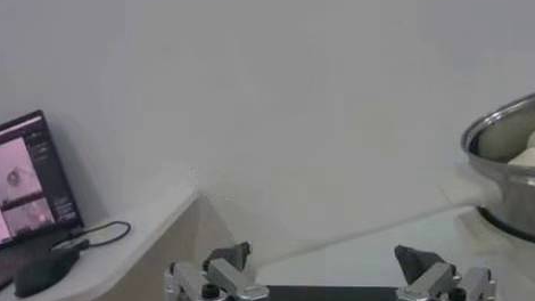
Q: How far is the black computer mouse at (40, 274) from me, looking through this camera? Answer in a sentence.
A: Along the camera's viewing axis, the black computer mouse at (40, 274) is 49.3cm out.
